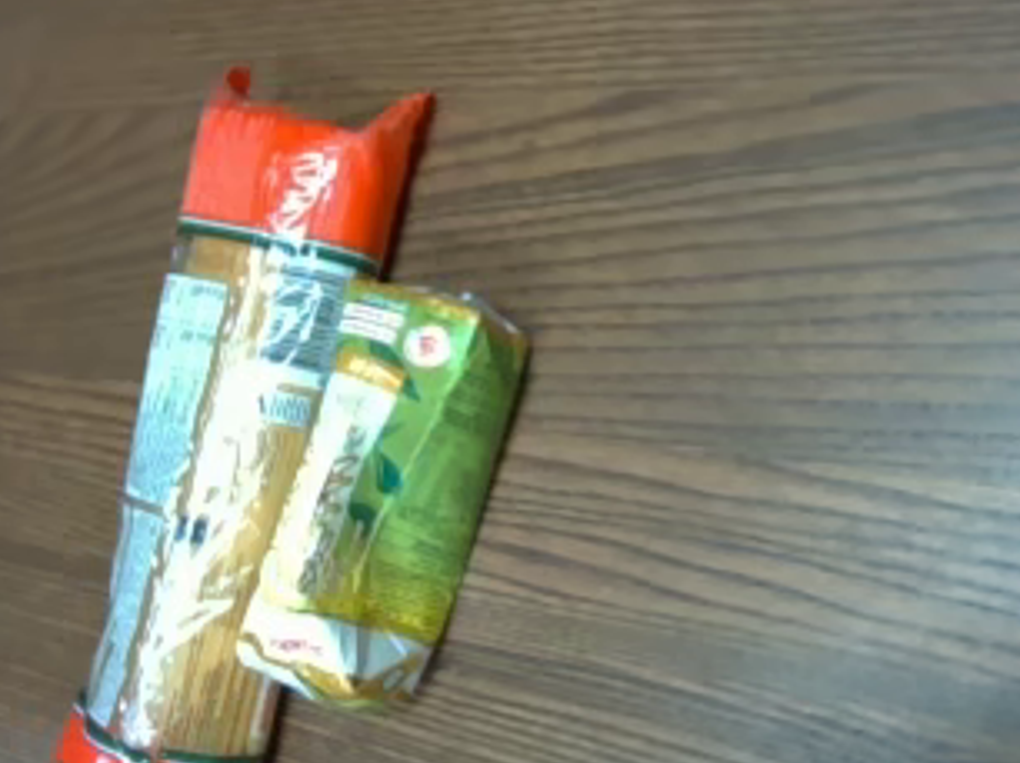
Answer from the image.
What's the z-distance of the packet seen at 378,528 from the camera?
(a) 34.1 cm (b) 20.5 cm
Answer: a
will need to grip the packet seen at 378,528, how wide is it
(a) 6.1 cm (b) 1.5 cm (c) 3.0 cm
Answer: a
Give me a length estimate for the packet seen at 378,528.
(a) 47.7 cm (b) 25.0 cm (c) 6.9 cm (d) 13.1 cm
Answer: d
